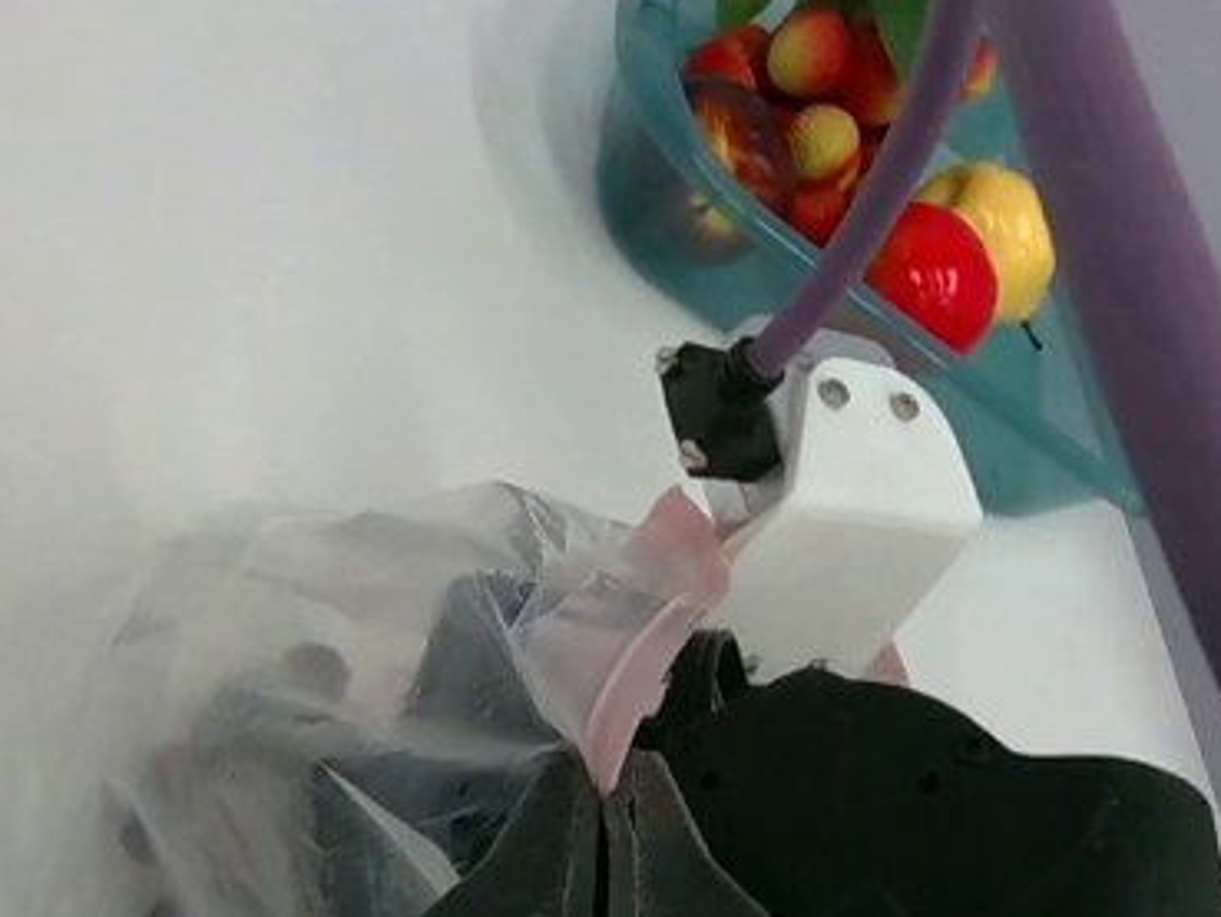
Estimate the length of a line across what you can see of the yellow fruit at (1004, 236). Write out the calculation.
Physical size: about 7.8 cm
Edge pixels: (960, 167), (1042, 295)
Size in pixels = sqrt((1042 - 960)^2 + (295 - 167)^2) = 152 px
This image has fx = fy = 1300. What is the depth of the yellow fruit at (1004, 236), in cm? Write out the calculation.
Depth = focal length * physical size / size in pixels = 1300 * 7.8 / 152 = 66.7 cm
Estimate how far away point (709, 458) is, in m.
0.23
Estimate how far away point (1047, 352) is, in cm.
75.4
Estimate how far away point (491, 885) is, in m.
0.10
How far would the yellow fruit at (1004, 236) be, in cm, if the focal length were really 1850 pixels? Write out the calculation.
Depth = focal length * physical size / size in pixels = 1850 * 7.8 / 152 = 94.9 cm
